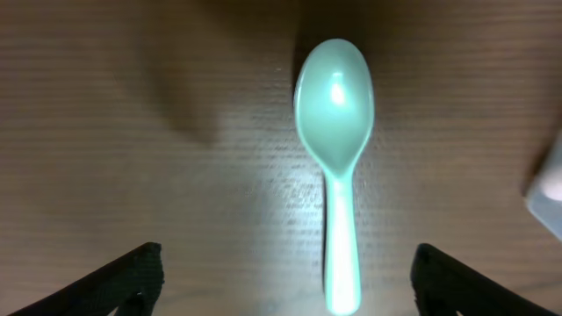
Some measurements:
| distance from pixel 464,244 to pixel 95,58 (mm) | 202 |
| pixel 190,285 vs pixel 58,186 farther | pixel 190,285 |
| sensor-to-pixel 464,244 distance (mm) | 159 |
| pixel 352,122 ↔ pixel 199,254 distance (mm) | 110 |
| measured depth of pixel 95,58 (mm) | 110 |
